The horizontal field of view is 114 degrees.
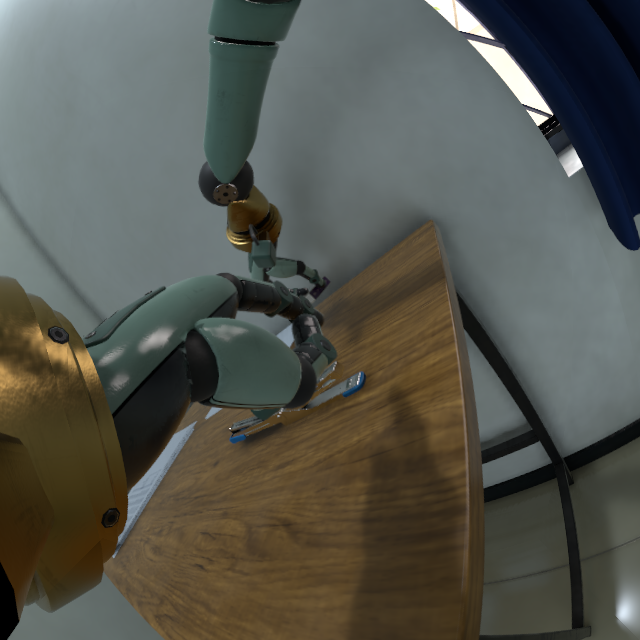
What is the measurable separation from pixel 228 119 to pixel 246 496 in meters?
0.307

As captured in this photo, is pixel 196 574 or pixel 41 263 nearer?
pixel 196 574

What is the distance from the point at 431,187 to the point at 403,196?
0.136 ft

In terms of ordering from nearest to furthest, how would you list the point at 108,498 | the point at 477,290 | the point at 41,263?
the point at 108,498, the point at 477,290, the point at 41,263

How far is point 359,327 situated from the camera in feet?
1.077

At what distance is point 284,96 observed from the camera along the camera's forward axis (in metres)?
0.371

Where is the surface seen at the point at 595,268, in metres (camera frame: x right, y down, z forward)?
(0.435, -0.081, 0.375)

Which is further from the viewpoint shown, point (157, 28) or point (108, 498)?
point (157, 28)

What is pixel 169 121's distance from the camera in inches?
16.57

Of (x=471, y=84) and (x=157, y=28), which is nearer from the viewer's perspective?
(x=471, y=84)

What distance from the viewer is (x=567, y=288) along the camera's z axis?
0.408 meters

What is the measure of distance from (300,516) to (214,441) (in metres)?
0.283

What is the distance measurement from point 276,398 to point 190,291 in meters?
0.040

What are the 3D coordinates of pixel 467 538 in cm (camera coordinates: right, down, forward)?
(5.4, 8.0, 9.1)

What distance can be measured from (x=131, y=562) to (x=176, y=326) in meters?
0.434

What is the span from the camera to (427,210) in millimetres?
415

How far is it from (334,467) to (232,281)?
0.132 metres

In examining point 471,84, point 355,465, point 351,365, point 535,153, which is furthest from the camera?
point 535,153

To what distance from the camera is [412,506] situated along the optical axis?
0.398 feet

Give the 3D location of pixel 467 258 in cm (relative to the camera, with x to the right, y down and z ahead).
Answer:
(21.7, -9.1, 43.6)

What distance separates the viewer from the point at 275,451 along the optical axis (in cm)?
26.0

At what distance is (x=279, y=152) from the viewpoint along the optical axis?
42.0 centimetres

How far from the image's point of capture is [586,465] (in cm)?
59.2
